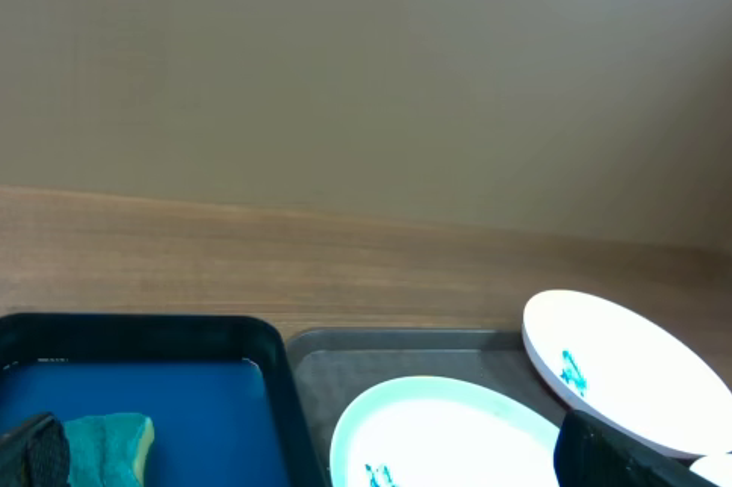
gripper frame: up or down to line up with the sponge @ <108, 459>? The gripper should go down.
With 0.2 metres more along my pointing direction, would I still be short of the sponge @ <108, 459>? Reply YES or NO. NO
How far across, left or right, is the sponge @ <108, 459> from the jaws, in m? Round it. Estimate: 0.10 metres left.
